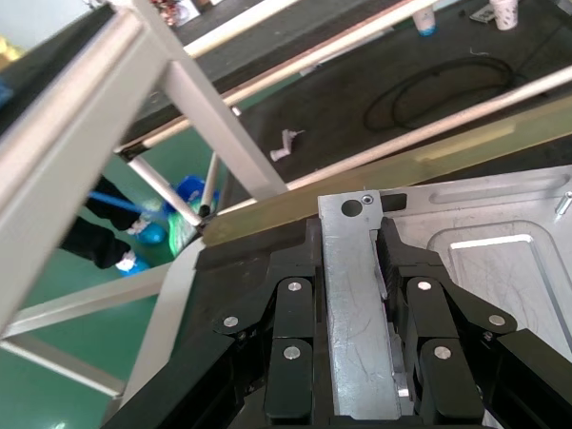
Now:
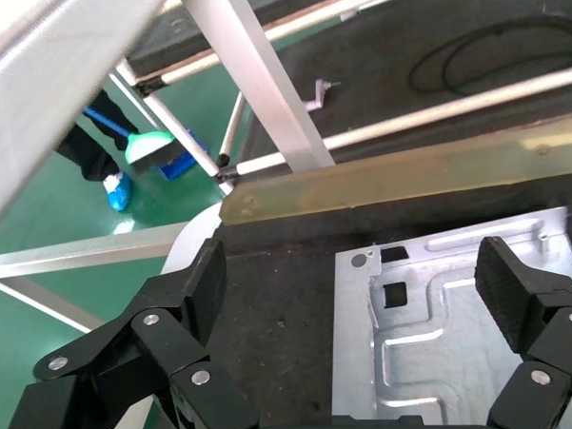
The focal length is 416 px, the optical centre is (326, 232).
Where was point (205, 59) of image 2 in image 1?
[179, 124]
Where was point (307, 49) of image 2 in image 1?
[273, 105]
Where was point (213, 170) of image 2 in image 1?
[196, 221]
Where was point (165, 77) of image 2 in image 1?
[146, 142]
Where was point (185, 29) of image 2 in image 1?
[160, 100]
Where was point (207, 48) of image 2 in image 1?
[181, 114]
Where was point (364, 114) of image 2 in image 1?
[328, 155]
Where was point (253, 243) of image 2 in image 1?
[229, 257]
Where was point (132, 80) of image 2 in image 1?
[117, 148]
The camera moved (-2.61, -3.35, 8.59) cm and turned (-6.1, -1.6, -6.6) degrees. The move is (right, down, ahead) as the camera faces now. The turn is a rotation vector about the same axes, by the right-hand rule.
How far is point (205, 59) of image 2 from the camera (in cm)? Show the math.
Match in image 1: (179, 124)
Lens distortion: small
Corrected for the turn = (179, 124) rotated by (6.1, 1.6, 6.6) degrees = (203, 60)
Shift in x = 203 - 205 = -2 px, too small to triangulate
Estimated depth ≈ 78.4 cm
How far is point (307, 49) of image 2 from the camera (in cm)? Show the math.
Match in image 1: (273, 105)
Lens distortion: small
Corrected for the turn = (273, 105) rotated by (6.1, 1.6, 6.6) degrees = (301, 50)
Shift in x = 301 - 307 = -6 px, too small to triangulate
Estimated depth ≈ 129.3 cm
